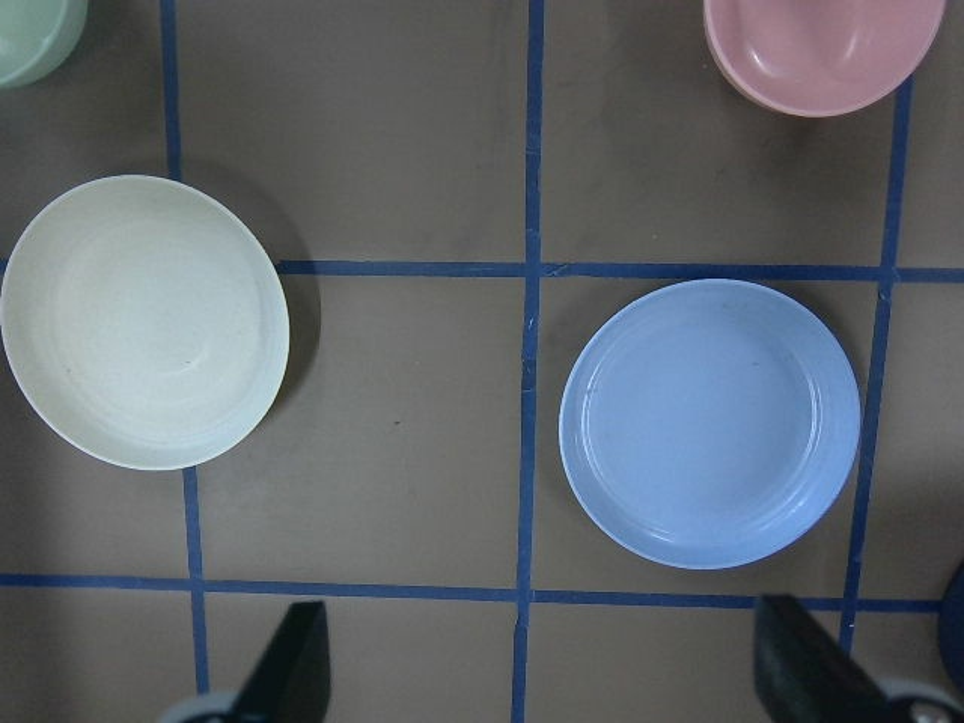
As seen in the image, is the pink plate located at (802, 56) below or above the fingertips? above
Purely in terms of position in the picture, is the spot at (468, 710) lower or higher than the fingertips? lower
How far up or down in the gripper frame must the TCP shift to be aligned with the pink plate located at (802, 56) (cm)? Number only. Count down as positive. -21.8
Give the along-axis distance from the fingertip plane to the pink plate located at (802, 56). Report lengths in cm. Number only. 30.8
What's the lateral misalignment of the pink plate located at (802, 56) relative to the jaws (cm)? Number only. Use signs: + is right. 18.7
